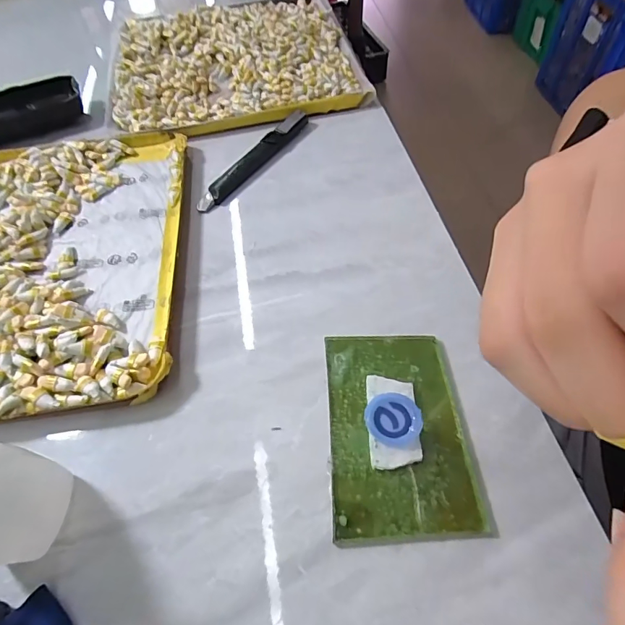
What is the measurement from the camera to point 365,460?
0.20 metres

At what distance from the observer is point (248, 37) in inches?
17.17

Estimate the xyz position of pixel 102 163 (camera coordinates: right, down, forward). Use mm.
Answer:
(-174, -123, 343)

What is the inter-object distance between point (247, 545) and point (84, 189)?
288 millimetres

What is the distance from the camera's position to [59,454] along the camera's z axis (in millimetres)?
216

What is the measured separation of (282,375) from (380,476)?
7.6 centimetres

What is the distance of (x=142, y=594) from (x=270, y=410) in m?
0.10

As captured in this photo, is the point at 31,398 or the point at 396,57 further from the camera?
the point at 396,57

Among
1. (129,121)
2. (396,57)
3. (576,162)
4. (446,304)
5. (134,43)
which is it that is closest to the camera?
(576,162)

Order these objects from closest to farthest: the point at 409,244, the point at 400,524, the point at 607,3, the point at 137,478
the point at 400,524, the point at 137,478, the point at 409,244, the point at 607,3

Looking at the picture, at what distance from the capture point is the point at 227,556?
187 millimetres

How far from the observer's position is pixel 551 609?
0.17 meters

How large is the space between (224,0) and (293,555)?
0.66 meters

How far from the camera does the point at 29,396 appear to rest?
21.9 cm

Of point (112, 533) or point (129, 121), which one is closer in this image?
point (112, 533)

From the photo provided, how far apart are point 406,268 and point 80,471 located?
22.3 cm

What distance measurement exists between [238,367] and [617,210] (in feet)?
0.64

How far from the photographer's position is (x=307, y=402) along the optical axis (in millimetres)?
226

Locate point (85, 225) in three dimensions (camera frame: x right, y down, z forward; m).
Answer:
(-0.169, -0.065, 0.309)

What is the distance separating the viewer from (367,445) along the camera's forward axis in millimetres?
207

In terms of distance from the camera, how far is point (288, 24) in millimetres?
430

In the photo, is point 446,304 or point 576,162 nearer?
point 576,162

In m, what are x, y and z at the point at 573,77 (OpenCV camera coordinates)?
(0.861, -0.778, 1.366)
